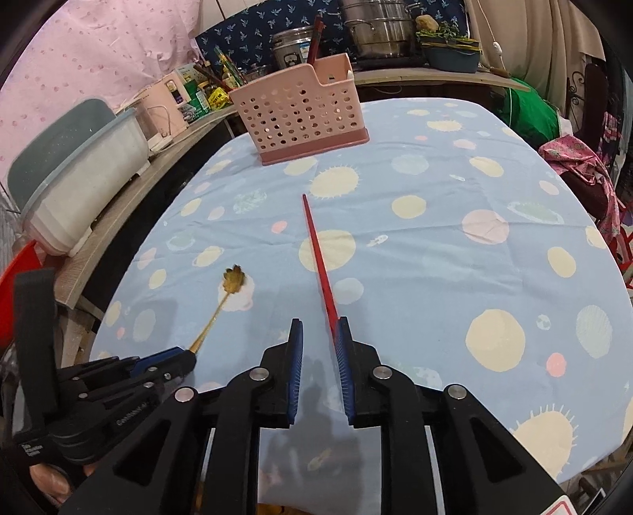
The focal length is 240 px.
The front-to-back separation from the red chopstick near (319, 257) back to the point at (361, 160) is 8.5 centimeters.
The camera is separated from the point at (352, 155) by 32.1 centimeters.
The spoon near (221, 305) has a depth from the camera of 22.1 centimeters.
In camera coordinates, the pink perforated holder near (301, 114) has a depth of 31.2 centimeters.
